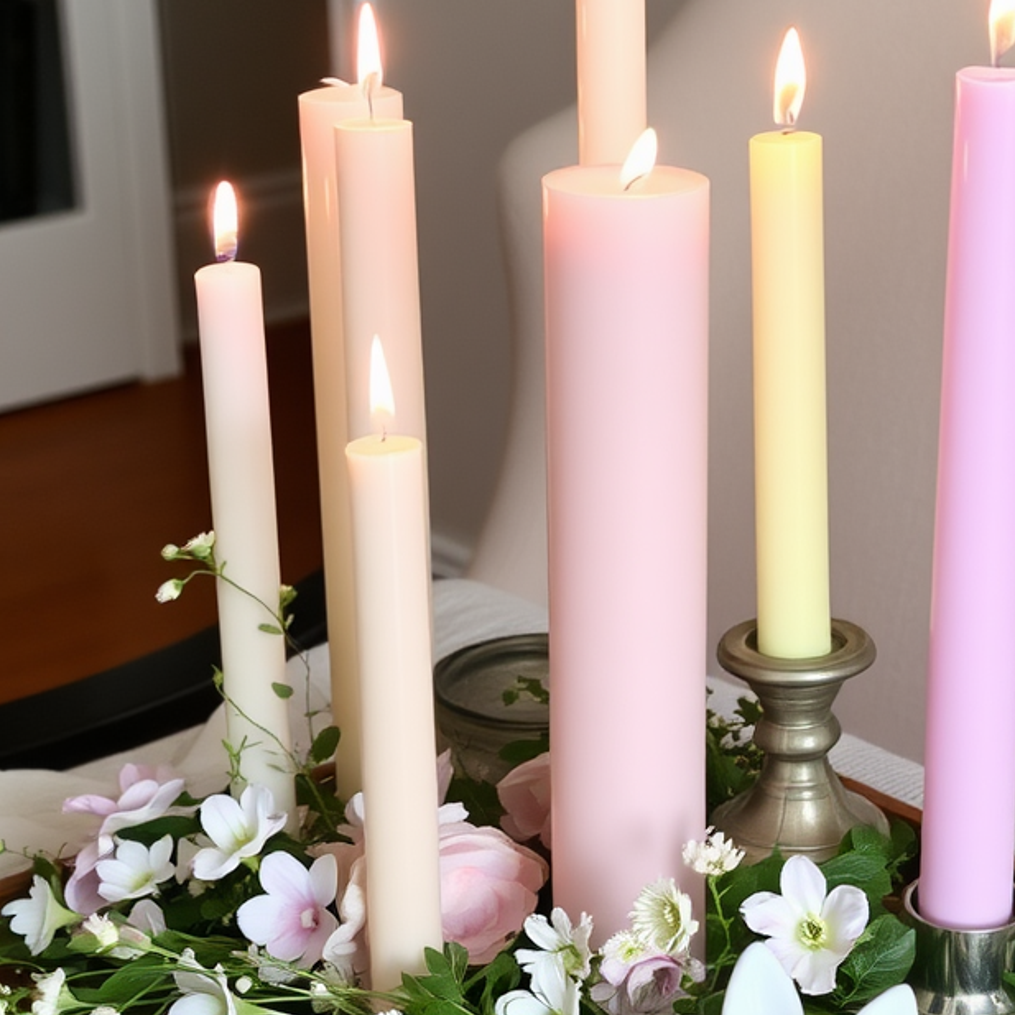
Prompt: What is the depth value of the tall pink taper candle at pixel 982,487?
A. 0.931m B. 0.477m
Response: A. 0.931m

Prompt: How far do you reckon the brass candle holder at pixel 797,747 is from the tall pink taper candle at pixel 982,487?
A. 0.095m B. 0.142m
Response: B. 0.142m

